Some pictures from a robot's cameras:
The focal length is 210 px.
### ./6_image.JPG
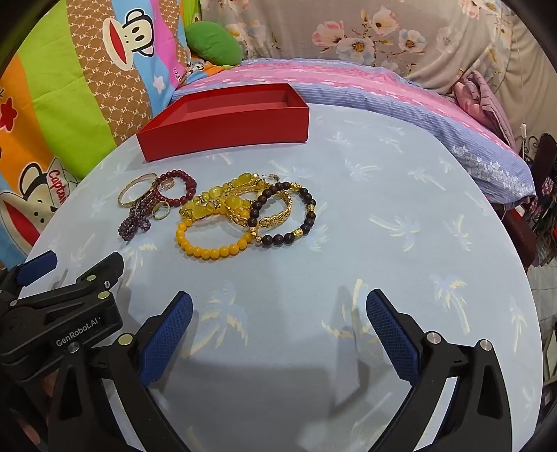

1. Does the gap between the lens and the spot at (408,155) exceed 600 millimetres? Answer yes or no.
No.
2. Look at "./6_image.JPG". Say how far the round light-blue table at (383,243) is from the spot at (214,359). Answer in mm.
148 millimetres.
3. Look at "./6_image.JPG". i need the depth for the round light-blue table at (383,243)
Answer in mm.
159 millimetres.
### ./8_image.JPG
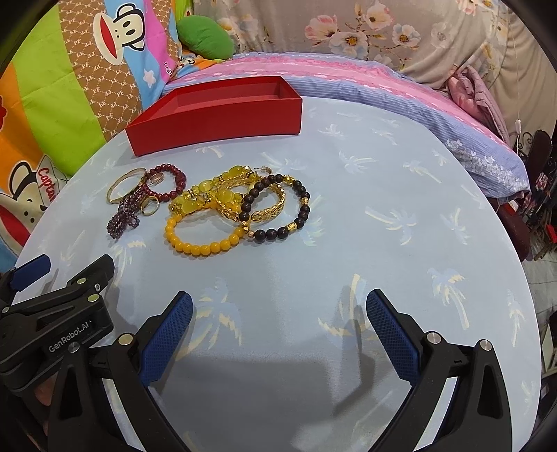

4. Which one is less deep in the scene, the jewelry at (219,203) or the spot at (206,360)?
The spot at (206,360).
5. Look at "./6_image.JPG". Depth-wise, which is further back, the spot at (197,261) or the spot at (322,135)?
The spot at (322,135).
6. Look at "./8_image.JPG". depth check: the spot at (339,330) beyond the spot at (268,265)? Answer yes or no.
No.
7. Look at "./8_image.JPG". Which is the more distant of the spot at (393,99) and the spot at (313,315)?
The spot at (393,99).
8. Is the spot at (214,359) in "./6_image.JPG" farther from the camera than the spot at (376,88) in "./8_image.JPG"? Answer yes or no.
No.
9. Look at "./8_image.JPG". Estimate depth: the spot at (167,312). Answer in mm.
86 millimetres.
